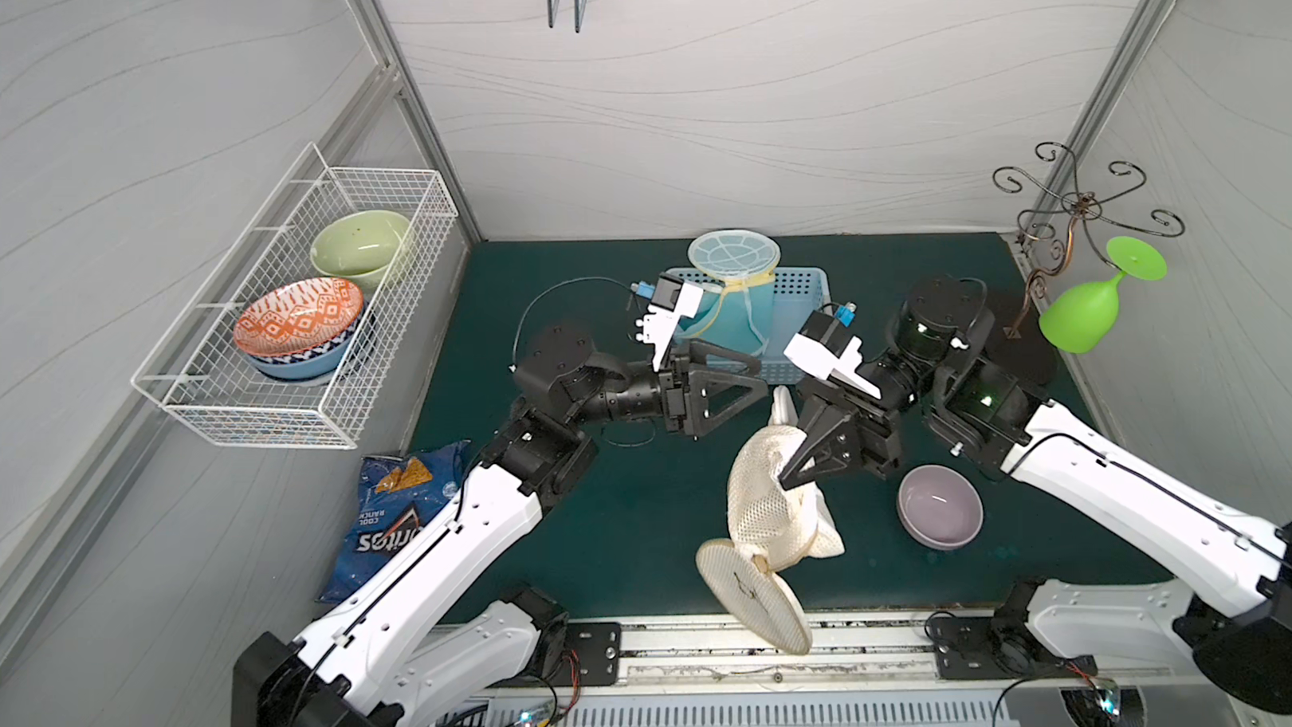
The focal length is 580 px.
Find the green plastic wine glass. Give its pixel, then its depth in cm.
(1081, 316), 81.5 cm
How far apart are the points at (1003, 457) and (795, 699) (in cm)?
46.2
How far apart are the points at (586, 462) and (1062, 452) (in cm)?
41.1
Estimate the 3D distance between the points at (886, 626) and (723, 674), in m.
0.228
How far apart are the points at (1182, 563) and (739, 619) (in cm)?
47.6
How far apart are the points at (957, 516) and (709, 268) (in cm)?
56.1
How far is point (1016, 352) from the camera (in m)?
1.037
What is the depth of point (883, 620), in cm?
79.0
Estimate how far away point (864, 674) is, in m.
0.742
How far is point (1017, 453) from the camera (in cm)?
48.0
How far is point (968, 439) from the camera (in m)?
0.500
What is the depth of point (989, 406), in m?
0.505
